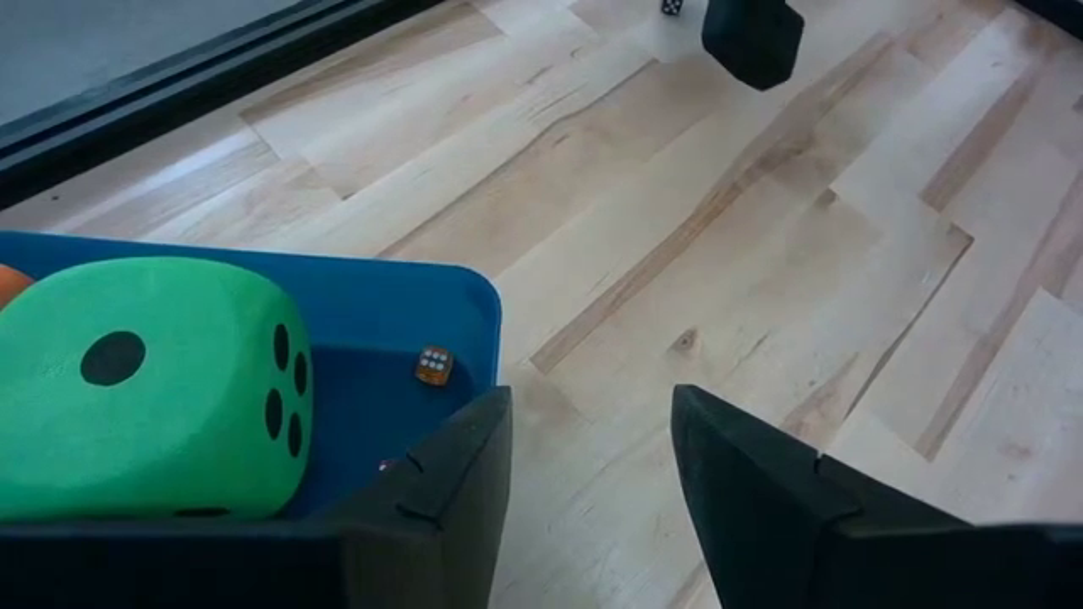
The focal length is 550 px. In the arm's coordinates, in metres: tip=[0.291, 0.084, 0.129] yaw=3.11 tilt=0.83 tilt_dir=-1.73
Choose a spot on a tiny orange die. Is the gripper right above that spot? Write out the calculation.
Tiny orange die: pixel (435, 366)
Spot straight below the gripper: (526, 502)
Error right in the picture ≈ -0.044 m
Error up in the picture ≈ 0.057 m
Picture right, in the arm's axes = (cos(yaw), sin(yaw)) = (cos(3.11), sin(3.11)) = (-1.000, 0.032)
Picture up, in the arm's axes = (-sin(yaw), cos(yaw)) = (-0.032, -1.000)
Move = error right × picture right + error up × picture up = -0.044 × (-1.000, 0.032) + 0.057 × (-0.032, -1.000) = (0.042, -0.058) m
Target = tip + move = (0.291, 0.084) + (0.042, -0.058) = (0.333, 0.026) m
Length of the move = √(0.042² + (-0.058)²) = 0.072 m
Lined up (within 0.02 m)? 0.072 ≥ 0.02, so no
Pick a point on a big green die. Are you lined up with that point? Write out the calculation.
Big green die: pixel (151, 389)
Spot straight below the gripper: (526, 502)
Error right in the picture ≈ -0.120 m
Error up in the picture ≈ 0.019 m
Picture right, in the arm's axes = (cos(yaw), sin(yaw)) = (cos(3.11), sin(3.11)) = (-1.000, 0.032)
Picture up, in the arm's axes = (-sin(yaw), cos(yaw)) = (-0.032, -1.000)
Move = error right × picture right + error up × picture up = -0.120 × (-1.000, 0.032) + 0.019 × (-0.032, -1.000) = (0.119, -0.023) m
Target = tip + move = (0.291, 0.084) + (0.119, -0.023) = (0.410, 0.061) m
Length of the move = √(0.119² + (-0.023)²) = 0.121 m
Lined up (within 0.02 m)? 0.121 ≥ 0.02, so no
